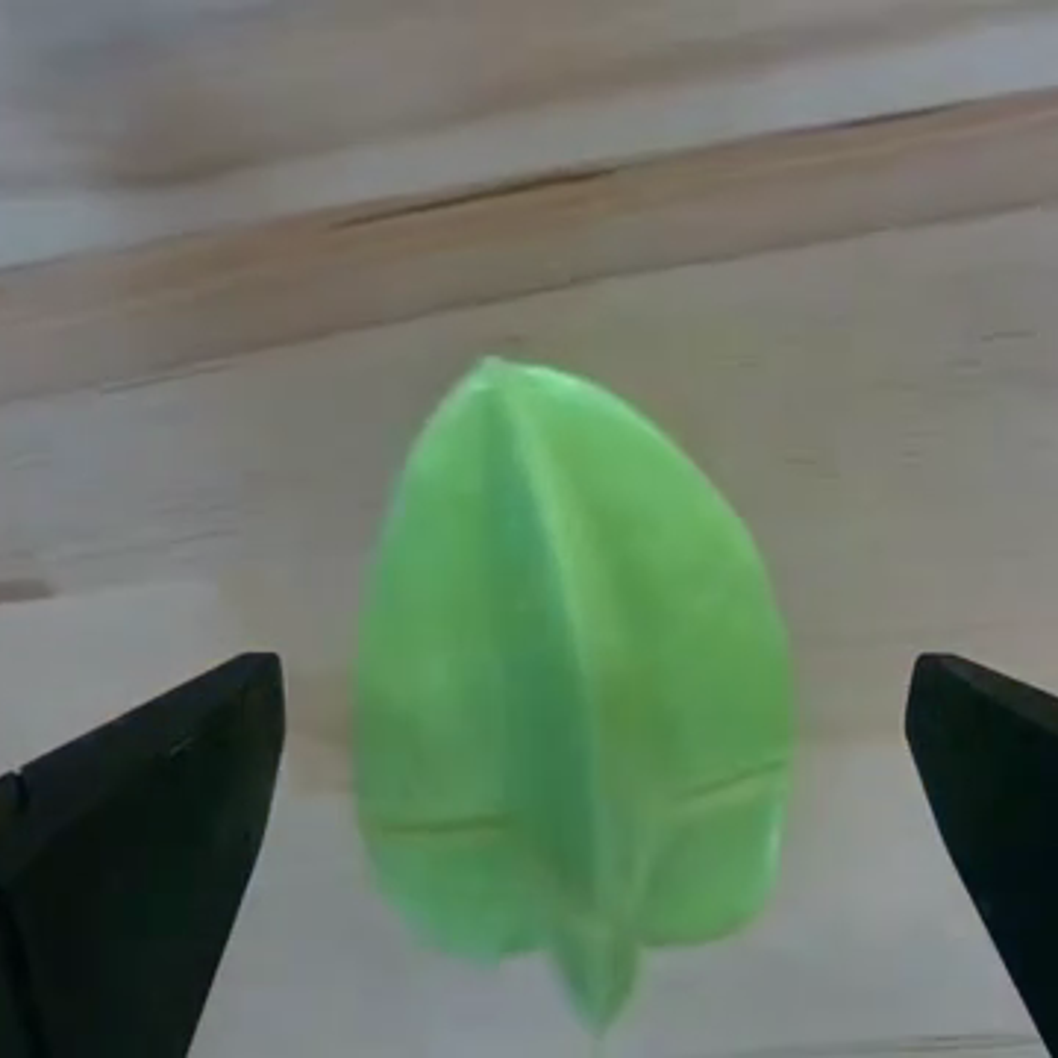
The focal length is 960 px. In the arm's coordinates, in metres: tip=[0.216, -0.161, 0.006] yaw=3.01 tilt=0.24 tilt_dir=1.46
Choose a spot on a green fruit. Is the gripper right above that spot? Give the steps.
Green fruit: at (571, 692)
Spot straight below the gripper: (618, 703)
Gap right in the image ≈ -0.005 m
Gap up in the image ≈ 0.010 m
Image right, in the arm's axes = (cos(yaw), sin(yaw)) = (cos(3.01), sin(3.01)) = (-0.991, 0.131)
Image up, in the arm's axes = (-sin(yaw), cos(yaw)) = (-0.131, -0.991)
Move = gap right × image right + gap up × image up = -0.005 × (-0.991, 0.131) + 0.010 × (-0.131, -0.991) = (0.004, -0.011) m
Target = tip + move = (0.216, -0.161) + (0.004, -0.011) = (0.220, -0.172) m
Length of the move = √(0.004² + (-0.011)²) = 0.012 m
Lined up (within 0.02 m)? 0.012 < 0.02, so yes
